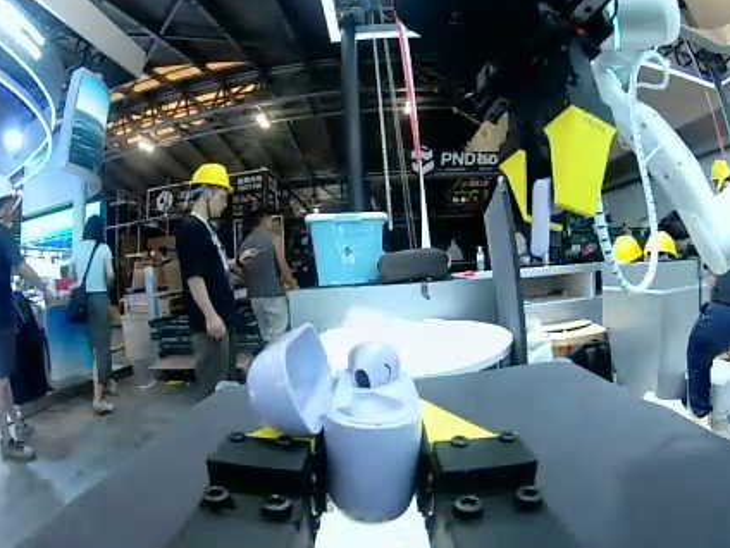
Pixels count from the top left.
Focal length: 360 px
Could you estimate how far point column 171, row 347 is from the camera?
308 centimetres
Could you estimate how far point column 355, row 121 is from the camera?
275 centimetres
Could you estimate how far point column 496, row 428 is from the camera?
40 centimetres
Could you estimate how far point column 305, row 304 is from the camera?
142 centimetres
